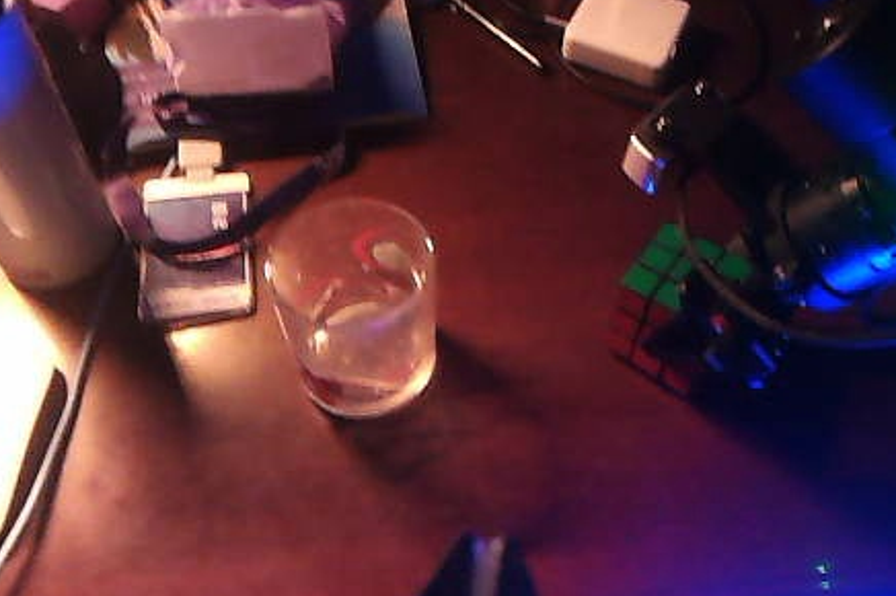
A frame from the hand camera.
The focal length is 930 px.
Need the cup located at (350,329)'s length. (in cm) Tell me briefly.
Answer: Best guess, 11.6 cm.
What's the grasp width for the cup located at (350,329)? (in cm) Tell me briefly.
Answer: 7.8 cm
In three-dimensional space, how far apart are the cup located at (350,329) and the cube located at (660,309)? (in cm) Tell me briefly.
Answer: roughly 15.6 cm
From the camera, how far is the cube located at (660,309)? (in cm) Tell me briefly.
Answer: 48.1 cm, roughly.
